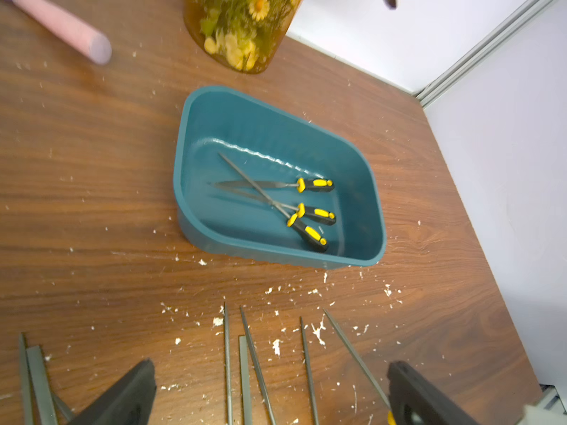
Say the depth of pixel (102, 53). 240 millimetres
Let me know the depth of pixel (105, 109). 249 millimetres
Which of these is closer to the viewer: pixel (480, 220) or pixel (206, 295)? pixel (206, 295)
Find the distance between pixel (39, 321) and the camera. 160 millimetres
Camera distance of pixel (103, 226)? 206 millimetres
